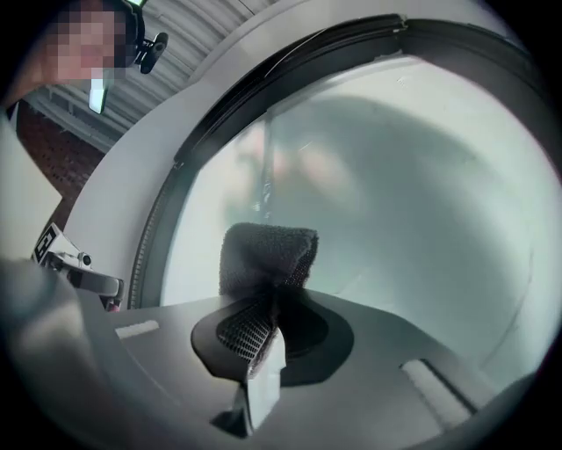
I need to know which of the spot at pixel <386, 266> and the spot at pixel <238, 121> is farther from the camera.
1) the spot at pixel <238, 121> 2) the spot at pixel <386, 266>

1

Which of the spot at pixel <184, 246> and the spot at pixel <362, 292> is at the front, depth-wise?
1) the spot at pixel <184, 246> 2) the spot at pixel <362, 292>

2

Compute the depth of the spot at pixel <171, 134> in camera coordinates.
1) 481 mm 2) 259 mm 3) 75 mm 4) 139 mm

1

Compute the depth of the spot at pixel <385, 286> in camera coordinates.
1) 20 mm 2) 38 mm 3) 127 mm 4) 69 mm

4

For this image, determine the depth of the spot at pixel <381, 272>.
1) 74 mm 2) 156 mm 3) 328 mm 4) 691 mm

1

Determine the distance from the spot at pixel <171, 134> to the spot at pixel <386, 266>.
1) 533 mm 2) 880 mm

2

